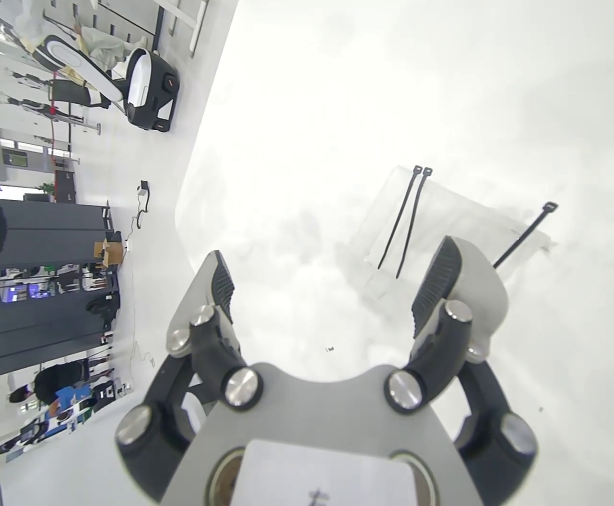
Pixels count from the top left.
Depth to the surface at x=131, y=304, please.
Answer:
The surface at x=131, y=304 sits about 11.3 ft away.
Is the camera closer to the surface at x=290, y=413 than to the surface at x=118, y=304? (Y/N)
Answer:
Y
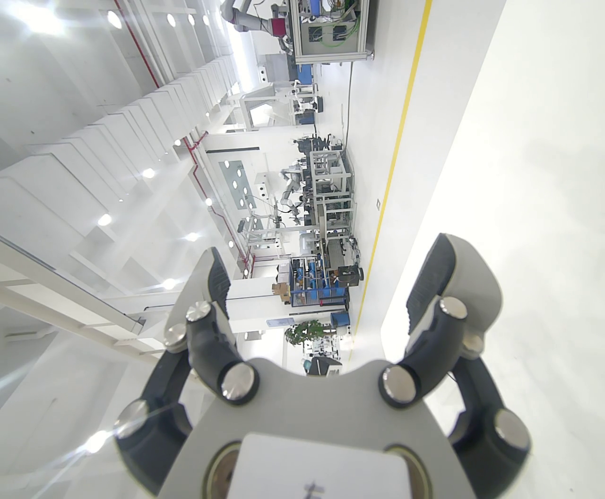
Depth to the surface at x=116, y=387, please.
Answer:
The surface at x=116, y=387 sits about 13.7 ft away.
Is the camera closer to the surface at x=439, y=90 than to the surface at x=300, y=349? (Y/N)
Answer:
Y
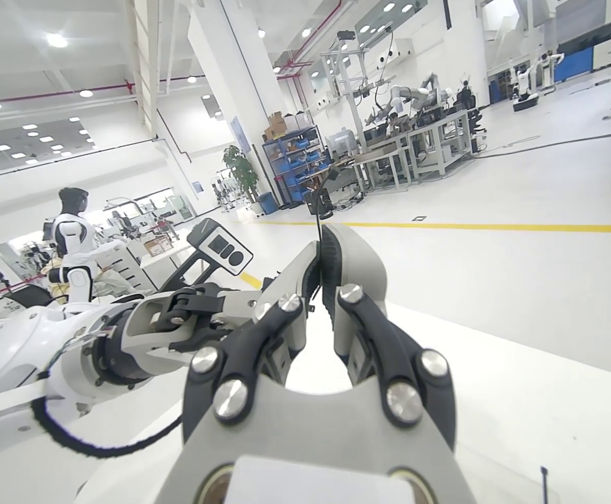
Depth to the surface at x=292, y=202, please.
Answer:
The surface at x=292, y=202 sits about 16.6 ft away.
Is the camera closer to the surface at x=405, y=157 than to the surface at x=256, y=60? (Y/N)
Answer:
Y
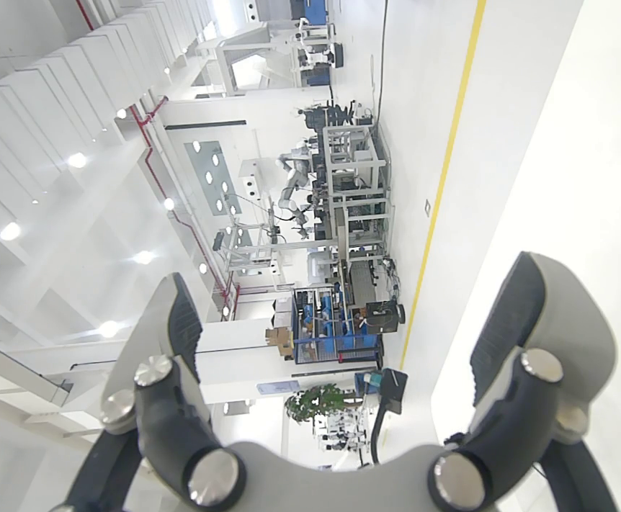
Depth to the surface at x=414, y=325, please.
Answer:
The surface at x=414, y=325 sits about 11.3 ft away.
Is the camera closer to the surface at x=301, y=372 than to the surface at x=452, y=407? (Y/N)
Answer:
N
